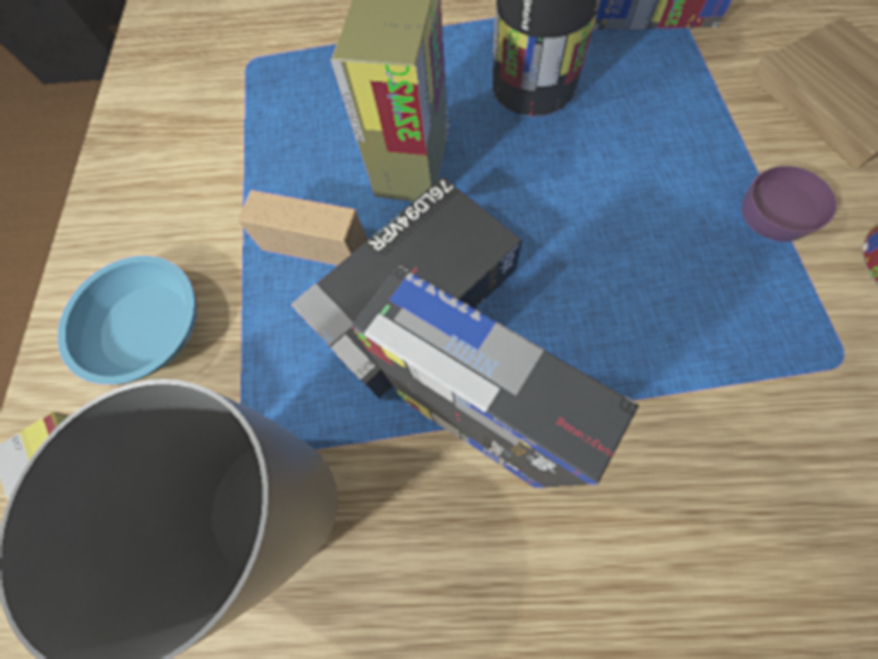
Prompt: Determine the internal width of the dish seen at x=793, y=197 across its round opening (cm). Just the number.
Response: 4.9

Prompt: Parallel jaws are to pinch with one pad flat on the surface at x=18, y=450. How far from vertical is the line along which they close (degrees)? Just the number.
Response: 0

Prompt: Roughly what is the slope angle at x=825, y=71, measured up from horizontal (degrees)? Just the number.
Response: 0

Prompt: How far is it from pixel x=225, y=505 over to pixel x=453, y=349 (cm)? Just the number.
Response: 19.7

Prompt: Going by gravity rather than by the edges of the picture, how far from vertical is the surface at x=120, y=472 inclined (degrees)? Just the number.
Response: 3

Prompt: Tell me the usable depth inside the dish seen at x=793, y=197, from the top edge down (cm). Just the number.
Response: 1.2

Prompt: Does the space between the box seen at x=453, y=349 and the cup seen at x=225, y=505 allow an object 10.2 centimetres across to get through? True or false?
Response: False

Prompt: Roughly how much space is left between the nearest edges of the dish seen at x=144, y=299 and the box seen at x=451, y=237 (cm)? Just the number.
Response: 7.0

